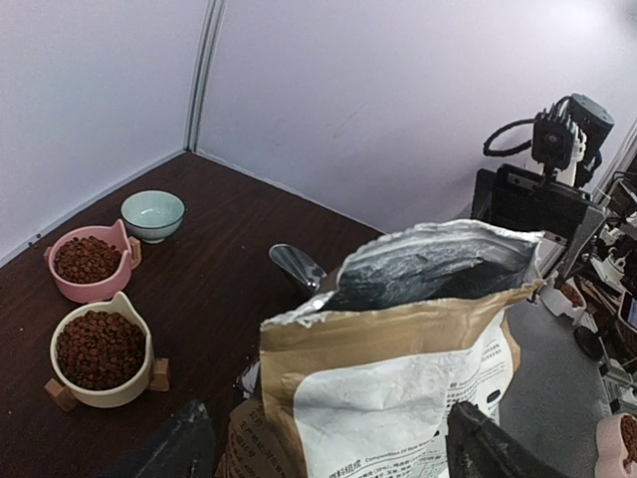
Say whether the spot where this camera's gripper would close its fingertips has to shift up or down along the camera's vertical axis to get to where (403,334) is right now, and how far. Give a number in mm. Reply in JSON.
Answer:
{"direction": "up", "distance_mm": 19}

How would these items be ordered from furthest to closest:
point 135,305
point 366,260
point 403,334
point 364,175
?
point 364,175
point 135,305
point 366,260
point 403,334

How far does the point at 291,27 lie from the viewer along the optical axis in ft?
2.12

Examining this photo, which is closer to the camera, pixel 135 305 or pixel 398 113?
pixel 135 305

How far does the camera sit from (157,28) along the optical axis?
52.9cm

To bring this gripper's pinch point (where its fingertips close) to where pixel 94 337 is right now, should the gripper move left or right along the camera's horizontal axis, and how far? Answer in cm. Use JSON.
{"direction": "left", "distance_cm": 25.8}

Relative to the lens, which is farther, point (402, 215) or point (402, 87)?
point (402, 215)

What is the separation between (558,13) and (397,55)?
0.38 metres

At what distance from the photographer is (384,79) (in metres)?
0.66

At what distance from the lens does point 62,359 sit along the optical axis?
0.911ft

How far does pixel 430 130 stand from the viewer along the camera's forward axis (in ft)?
2.27

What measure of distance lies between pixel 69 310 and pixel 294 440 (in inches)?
16.98

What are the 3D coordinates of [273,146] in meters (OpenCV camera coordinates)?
(-0.137, -0.261, 0.818)

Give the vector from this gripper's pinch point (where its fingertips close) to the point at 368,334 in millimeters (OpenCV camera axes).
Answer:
(15, -21, 30)

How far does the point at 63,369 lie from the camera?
0.27 m

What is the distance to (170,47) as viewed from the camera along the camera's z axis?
59.9 cm

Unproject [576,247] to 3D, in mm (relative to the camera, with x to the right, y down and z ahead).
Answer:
(200, -2, 218)

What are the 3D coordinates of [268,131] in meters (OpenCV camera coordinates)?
(-0.148, -0.296, 0.799)

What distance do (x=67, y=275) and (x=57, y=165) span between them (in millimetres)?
240

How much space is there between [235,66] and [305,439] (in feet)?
2.73

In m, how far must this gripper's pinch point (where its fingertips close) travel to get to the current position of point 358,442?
0.06

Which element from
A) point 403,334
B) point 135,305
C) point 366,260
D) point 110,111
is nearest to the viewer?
point 403,334

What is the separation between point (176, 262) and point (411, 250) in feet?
1.49

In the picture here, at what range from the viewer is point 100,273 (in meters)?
0.39

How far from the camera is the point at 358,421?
0.13 meters

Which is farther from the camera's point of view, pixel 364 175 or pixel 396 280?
pixel 364 175

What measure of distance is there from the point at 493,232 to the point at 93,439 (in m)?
0.42
